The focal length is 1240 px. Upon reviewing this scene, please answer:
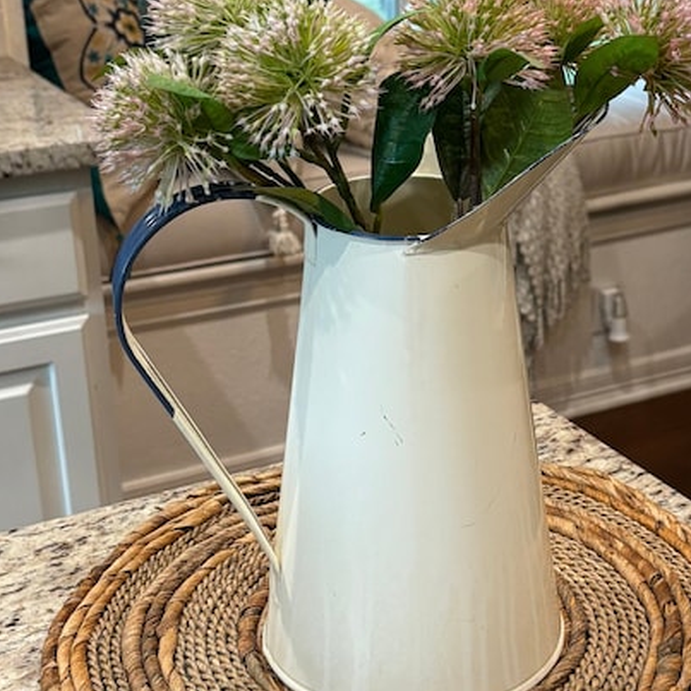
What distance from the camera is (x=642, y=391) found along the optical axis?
112 inches

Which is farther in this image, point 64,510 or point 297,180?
point 64,510

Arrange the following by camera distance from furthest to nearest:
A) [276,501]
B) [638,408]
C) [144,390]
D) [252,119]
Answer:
1. [638,408]
2. [144,390]
3. [276,501]
4. [252,119]

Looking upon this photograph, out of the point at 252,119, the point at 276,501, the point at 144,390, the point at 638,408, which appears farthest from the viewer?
the point at 638,408

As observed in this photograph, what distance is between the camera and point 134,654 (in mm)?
652

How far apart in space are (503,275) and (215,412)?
1797mm

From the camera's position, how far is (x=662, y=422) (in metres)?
2.73

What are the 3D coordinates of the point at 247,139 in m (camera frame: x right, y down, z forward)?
(-0.04, -0.09, 0.53)

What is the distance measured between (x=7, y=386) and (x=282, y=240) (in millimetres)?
749

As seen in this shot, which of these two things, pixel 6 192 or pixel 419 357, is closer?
pixel 419 357

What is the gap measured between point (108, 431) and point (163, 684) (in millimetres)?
1107

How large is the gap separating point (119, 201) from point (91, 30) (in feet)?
1.14

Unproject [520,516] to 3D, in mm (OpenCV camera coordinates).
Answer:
(83, 82, 589)

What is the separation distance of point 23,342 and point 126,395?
70cm

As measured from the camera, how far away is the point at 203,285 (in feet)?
7.35

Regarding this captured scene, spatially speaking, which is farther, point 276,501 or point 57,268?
point 57,268

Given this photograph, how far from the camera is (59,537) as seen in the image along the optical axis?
2.62ft

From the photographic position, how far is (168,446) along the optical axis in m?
2.32

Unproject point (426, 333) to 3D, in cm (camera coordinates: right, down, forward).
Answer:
(4, -1, 55)

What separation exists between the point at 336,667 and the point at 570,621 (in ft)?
0.47

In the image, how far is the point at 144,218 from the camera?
57 cm

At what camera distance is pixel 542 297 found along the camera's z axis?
245 centimetres

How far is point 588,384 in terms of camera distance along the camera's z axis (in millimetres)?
2751
